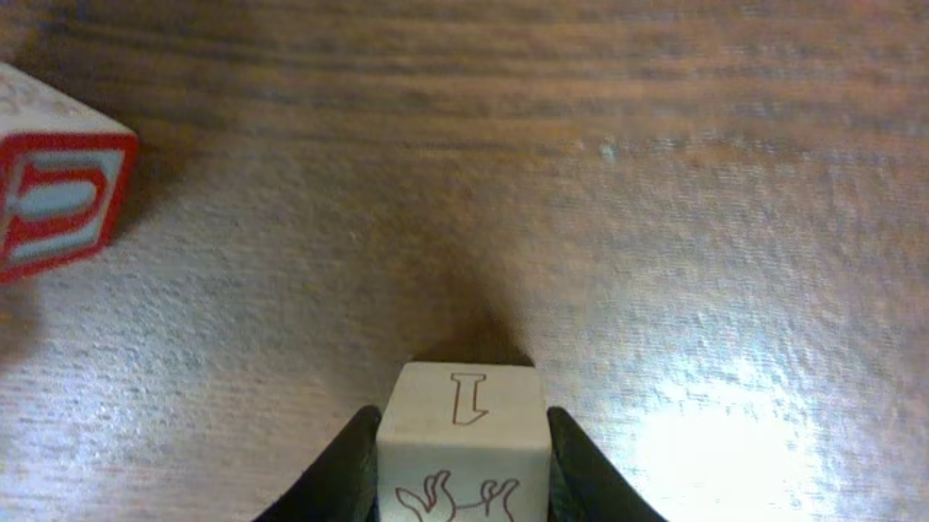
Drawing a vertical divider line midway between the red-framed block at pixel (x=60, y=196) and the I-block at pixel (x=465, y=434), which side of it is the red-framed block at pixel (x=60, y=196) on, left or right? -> left
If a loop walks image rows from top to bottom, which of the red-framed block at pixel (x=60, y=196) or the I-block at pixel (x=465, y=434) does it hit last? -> the I-block
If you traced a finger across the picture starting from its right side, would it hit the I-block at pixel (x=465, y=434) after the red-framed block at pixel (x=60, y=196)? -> no
